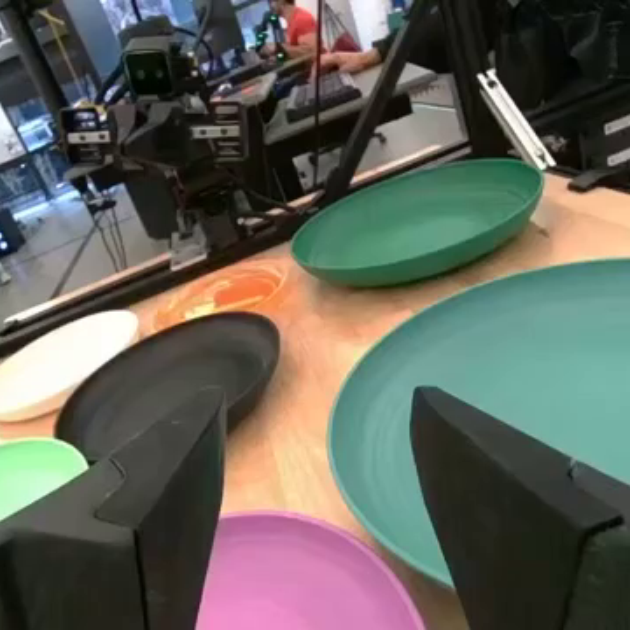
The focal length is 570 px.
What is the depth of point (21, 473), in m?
0.41
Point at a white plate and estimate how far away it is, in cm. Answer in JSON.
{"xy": [27, 391], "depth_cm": 59.0}
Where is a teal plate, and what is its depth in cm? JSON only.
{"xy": [419, 224], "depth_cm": 60.8}
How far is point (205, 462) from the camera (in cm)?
8.3
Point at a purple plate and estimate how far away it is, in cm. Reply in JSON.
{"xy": [298, 578], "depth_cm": 26.6}
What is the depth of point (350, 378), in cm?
34.8
